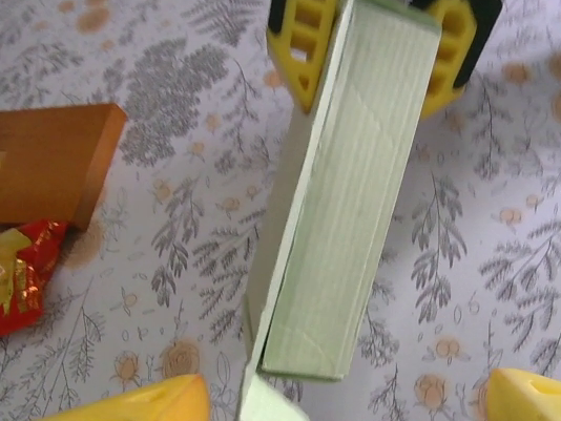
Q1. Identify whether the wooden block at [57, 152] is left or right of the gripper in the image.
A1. left

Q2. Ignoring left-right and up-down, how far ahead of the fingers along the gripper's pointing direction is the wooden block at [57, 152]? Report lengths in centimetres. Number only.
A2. 27.4

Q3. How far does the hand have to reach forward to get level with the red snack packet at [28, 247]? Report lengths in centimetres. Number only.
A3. 19.3

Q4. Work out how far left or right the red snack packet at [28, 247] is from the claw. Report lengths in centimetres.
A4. 22.8 to the left

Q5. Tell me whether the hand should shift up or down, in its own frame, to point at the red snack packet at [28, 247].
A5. down

